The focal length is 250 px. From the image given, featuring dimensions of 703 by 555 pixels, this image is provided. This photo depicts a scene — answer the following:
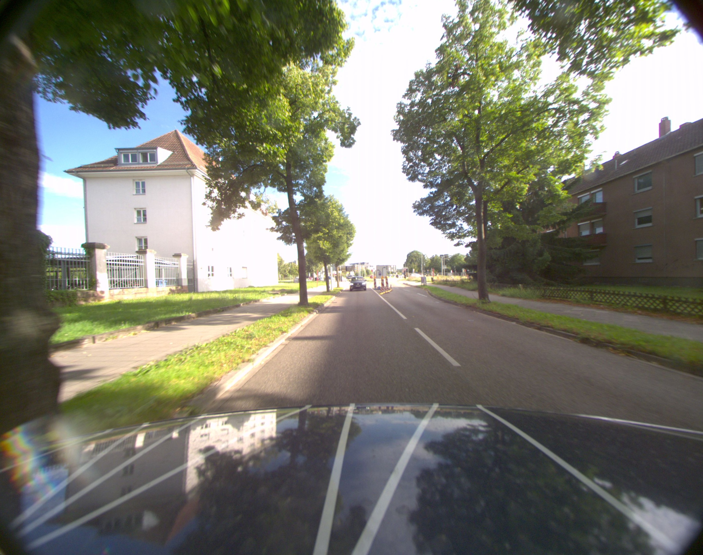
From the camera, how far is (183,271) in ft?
69.9

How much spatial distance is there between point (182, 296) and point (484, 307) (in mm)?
20879

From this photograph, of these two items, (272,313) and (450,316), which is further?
(272,313)

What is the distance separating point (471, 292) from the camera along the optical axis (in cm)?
2082

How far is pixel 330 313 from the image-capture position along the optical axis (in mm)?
11620

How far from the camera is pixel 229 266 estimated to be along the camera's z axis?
1154 inches

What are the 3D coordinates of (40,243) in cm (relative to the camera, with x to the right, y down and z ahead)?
(-1443, -168, 1140)

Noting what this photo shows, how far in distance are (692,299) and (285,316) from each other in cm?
1953

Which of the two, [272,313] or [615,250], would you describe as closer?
[272,313]

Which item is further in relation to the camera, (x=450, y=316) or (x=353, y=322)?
(x=450, y=316)

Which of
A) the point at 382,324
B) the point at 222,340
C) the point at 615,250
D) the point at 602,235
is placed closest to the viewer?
the point at 222,340

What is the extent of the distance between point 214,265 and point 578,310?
28985 mm

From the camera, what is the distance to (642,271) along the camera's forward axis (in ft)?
63.2

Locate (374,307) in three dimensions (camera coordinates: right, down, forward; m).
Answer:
(1.20, 1.51, 13.39)

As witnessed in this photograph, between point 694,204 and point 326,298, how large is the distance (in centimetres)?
2518

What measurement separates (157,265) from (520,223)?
3076cm

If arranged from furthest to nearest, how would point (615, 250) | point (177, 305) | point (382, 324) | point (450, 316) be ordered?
point (615, 250)
point (177, 305)
point (450, 316)
point (382, 324)

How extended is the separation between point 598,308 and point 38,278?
24565 millimetres

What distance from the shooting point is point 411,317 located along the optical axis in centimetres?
1011

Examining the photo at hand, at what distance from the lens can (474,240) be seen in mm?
12961

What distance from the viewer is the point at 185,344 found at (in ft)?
20.1

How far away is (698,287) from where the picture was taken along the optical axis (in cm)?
1614

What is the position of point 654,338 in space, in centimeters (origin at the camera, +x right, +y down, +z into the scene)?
(739, 144, 605)
